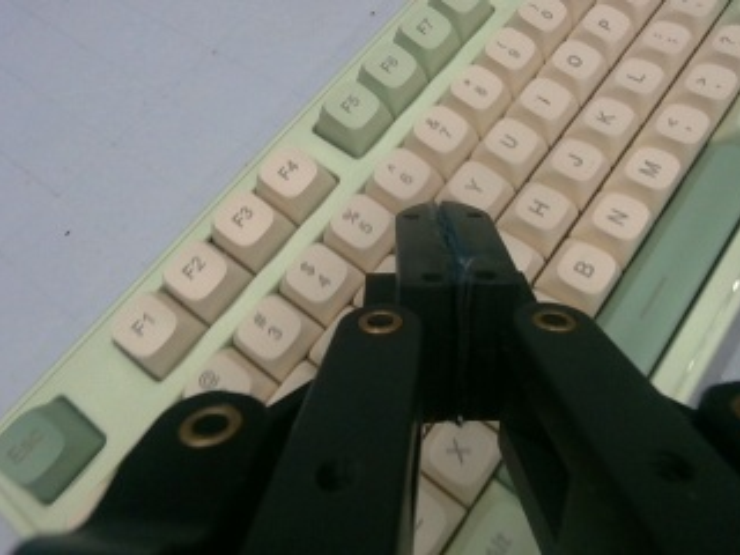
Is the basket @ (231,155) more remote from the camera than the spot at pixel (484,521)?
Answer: Not in this picture.
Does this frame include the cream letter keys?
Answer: Yes.
